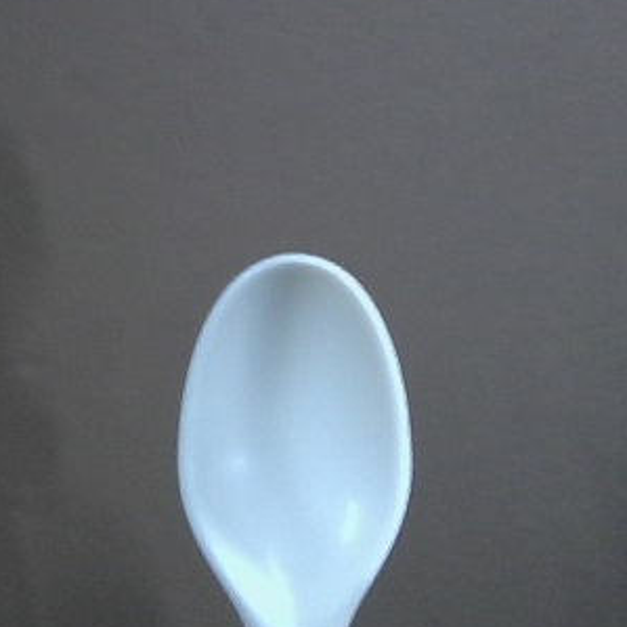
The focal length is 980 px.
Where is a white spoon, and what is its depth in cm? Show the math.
Position in the image: (294, 414)
Edge pixels: (181, 488), (407, 488)
Size in pixels = 407 − 181 = 226 px
Real size ≈ 3.6 cm
Distance = focal length × real size / size in pixels = 980 × 3.6 / 226 = 15.6 cm
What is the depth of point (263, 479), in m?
0.150
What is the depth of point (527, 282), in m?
0.238
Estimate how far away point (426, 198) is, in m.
0.235
